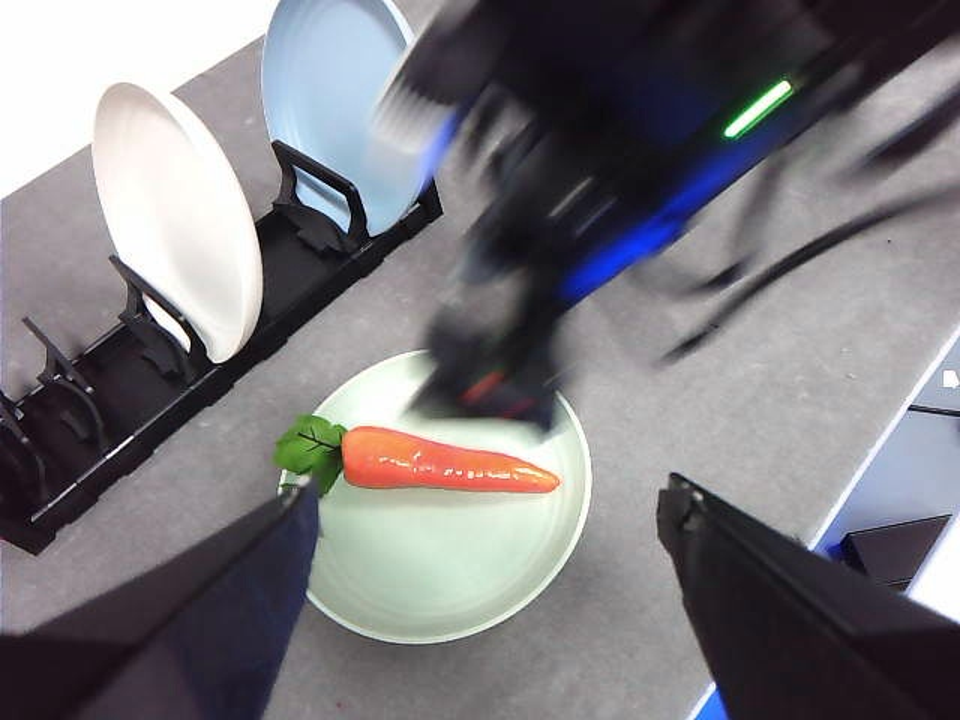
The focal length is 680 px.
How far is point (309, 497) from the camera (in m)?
0.125
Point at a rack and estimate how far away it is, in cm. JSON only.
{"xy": [105, 405], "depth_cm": 51.7}
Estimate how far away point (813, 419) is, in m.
0.444
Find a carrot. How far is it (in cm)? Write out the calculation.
Pixel: (381, 458)
Opposite edges: (344, 454), (547, 471)
Size in the image = √((547 - 344)² + (471 - 454)²) = 204 px
Actual size ≈ 13.0 cm
Depth = focal length × actual size / size in the image = 680 × 13.0 / 204 = 43.3 cm
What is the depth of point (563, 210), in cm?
25.6
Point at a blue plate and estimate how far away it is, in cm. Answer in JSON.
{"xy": [332, 51], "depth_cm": 53.7}
